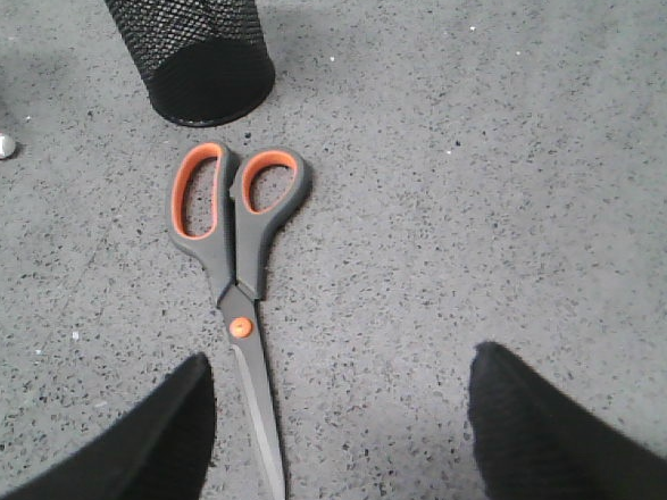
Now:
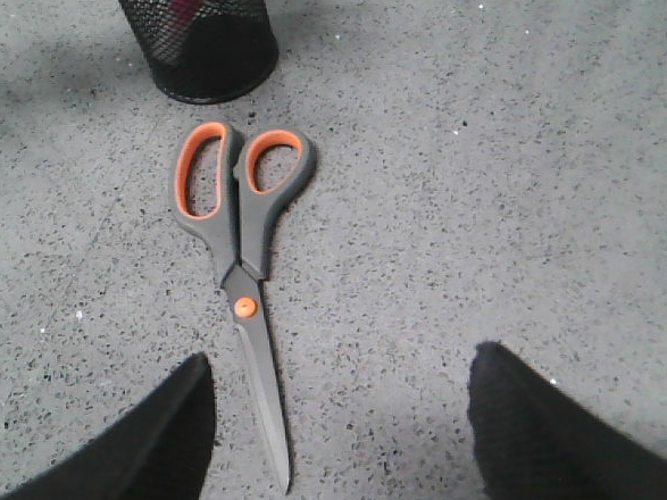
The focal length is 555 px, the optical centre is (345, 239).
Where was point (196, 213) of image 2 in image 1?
[192, 233]
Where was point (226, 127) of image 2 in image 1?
[222, 148]
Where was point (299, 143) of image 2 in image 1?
[294, 163]
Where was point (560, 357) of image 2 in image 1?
[554, 376]
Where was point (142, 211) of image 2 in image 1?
[139, 232]
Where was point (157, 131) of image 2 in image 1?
[154, 152]
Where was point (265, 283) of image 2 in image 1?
[261, 303]
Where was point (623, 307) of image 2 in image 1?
[615, 325]
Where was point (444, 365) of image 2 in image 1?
[439, 384]
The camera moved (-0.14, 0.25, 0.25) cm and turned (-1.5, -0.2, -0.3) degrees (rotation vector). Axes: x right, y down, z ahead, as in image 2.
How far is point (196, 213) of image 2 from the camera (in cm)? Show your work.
Match in image 1: (192, 233)
Lens distortion: small
Without the rotation = (192, 233) rotated by (1.5, 0.2, 0.3) degrees = (194, 218)
Parallax in y = 218 - 213 = 5 px, too small to triangulate
Depth by eye: about 30.0 cm
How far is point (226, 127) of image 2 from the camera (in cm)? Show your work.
Match in image 1: (222, 148)
Lens distortion: small
Without the rotation = (222, 148) rotated by (1.5, 0.2, 0.3) degrees = (224, 132)
Parallax in y = 132 - 127 = 5 px, too small to triangulate
Depth by eye: about 31.4 cm
